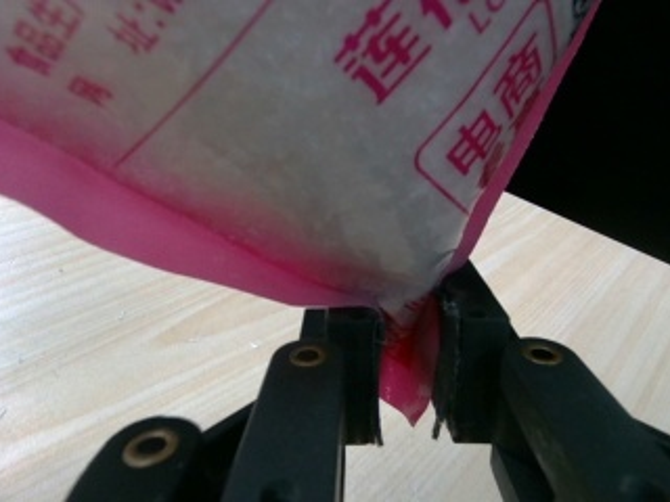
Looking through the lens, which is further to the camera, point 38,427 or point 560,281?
point 560,281

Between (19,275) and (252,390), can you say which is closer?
(252,390)

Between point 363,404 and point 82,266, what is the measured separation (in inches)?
7.57

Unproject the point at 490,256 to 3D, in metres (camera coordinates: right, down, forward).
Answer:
(0.092, 0.003, 0.263)

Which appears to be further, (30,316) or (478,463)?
(30,316)

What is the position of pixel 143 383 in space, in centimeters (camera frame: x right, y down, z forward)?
(-7.1, 4.9, 17.2)

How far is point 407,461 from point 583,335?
0.115 m

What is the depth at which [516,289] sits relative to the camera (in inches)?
9.35

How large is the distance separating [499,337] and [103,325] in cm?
17.3

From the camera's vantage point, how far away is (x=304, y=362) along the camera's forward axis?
72 millimetres

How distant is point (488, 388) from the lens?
77 mm

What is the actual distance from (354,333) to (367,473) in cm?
9.1

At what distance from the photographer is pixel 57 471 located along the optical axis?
143mm

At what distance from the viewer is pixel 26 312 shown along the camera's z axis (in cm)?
19.7

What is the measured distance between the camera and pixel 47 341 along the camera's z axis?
18.4 centimetres

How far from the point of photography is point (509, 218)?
0.304m

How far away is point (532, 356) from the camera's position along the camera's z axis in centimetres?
6.9
